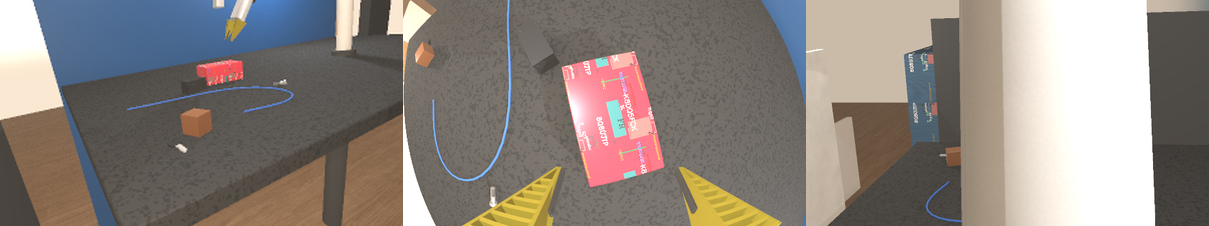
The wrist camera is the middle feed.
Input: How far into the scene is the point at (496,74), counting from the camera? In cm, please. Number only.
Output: 21.3
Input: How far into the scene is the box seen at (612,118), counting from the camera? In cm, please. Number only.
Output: 15.8
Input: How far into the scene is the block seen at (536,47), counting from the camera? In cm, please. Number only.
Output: 18.3
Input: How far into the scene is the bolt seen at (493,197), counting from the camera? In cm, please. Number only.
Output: 18.8
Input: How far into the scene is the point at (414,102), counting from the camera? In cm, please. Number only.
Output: 20.3
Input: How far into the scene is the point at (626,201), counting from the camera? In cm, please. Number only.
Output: 20.3
